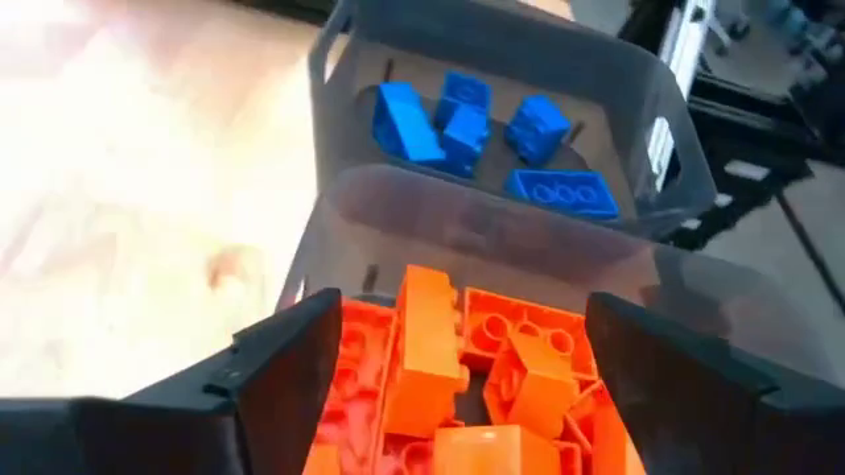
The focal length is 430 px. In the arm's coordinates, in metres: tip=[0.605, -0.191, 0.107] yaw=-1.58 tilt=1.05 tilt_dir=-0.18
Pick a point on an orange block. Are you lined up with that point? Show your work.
Orange block: at (532, 384)
Going straight down, the gripper lands at: (427, 368)
Gap right in the picture ≈ 0.038 m
Gap up in the picture ≈ -0.001 m
Picture right, in the arm's axes = (cos(yaw), sin(yaw)) = (cos(-1.58), sin(-1.58)) = (-0.009, -1.000)
Picture up, in the arm's axes = (-sin(yaw), cos(yaw)) = (1.000, -0.009)
Move = gap right * picture right + gap up * picture up = 0.038 * (-0.009, -1.000) + (-0.001) * (1.000, -0.009) = (-0.001, -0.038) m
Target = tip + move = (0.605, -0.191) + (-0.001, -0.038) = (0.604, -0.229) m
Distance to move = sqrt((-0.001)^2 + (-0.038)^2) = 0.038 m
Lined up (within 0.02 m)? 0.038 >= 0.02, so no
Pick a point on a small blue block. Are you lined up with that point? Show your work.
Small blue block: at (538, 127)
Going straight down, the gripper lands at: (427, 368)
Gap right in the picture ≈ 0.078 m
Gap up in the picture ≈ 0.176 m
Picture right, in the arm's axes = (cos(yaw), sin(yaw)) = (cos(-1.58), sin(-1.58)) = (-0.009, -1.000)
Picture up, in the arm's axes = (-sin(yaw), cos(yaw)) = (1.000, -0.009)
Move = gap right * picture right + gap up * picture up = 0.078 * (-0.009, -1.000) + 0.176 * (1.000, -0.009) = (0.175, -0.080) m
Target = tip + move = (0.605, -0.191) + (0.175, -0.080) = (0.780, -0.271) m
Distance to move = sqrt(0.175^2 + (-0.080)^2) = 0.192 m
Lined up (within 0.02 m)? 0.192 >= 0.02, so no
